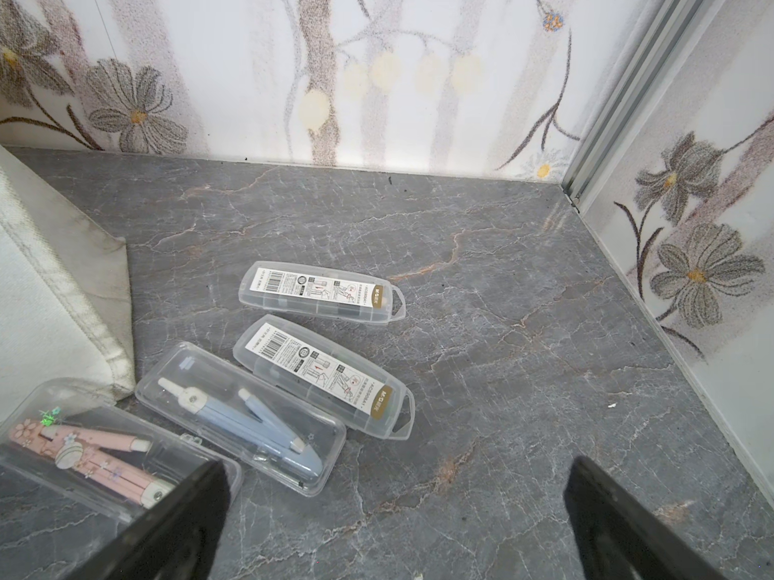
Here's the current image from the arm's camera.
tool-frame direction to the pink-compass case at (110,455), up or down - Down.
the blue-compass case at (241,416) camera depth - 0.234m.
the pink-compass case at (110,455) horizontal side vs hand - Left.
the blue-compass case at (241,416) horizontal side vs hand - Left.
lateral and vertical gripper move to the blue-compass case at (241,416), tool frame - Left by 0.104m, down by 0.090m.
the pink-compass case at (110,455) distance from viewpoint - 0.204m.
